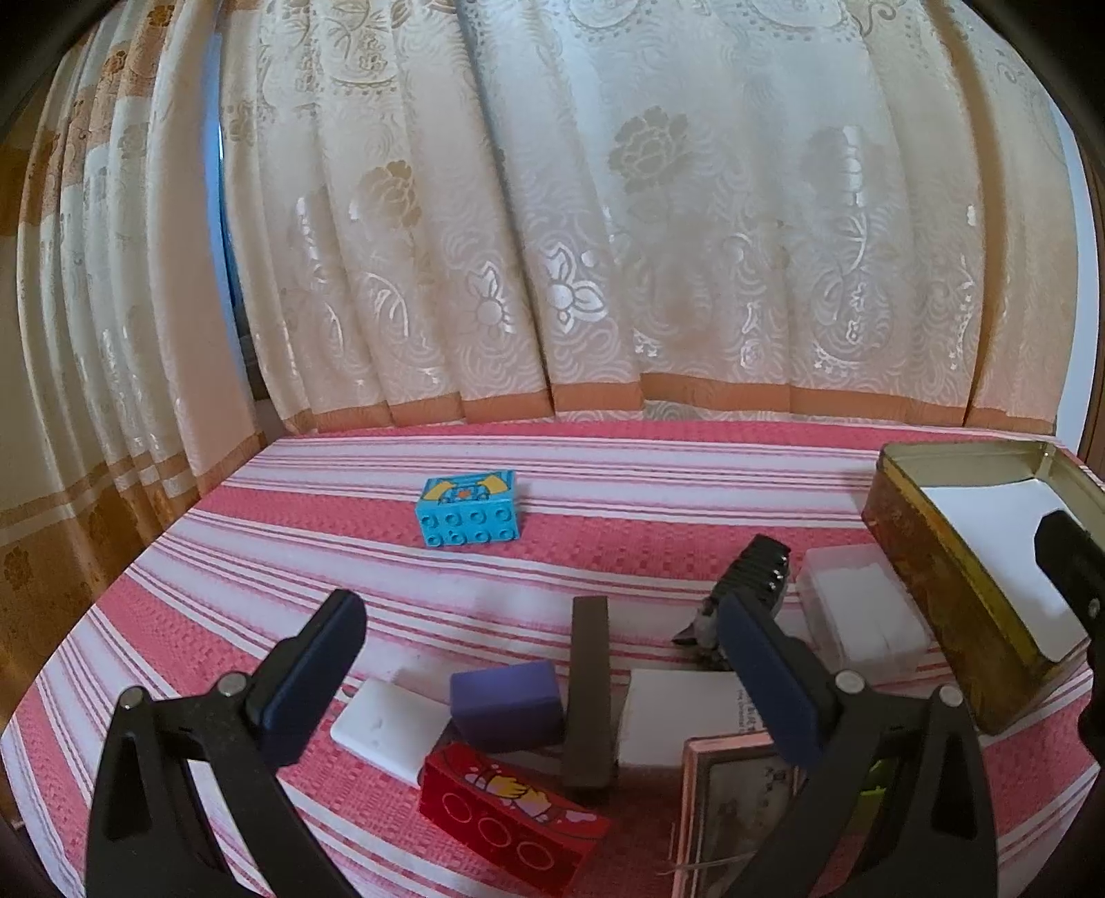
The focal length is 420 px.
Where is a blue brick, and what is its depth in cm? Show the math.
Pixel: (462, 510)
Edge pixels: (416, 514), (515, 504)
Apparent size = sqrt((515 - 416)**2 + (514 - 504)**2) = 100 px
Physical size ~ 6.5 cm
Depth = focal length * physical size / apparent size = 420 * 6.5 / 100 = 27.3 cm
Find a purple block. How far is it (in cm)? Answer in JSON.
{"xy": [504, 709], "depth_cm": 13.0}
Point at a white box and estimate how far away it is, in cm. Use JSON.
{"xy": [389, 724], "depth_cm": 13.9}
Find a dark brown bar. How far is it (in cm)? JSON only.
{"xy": [588, 734], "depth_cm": 12.8}
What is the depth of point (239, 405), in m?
0.46
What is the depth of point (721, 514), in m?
0.27
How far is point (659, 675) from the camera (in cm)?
14.3
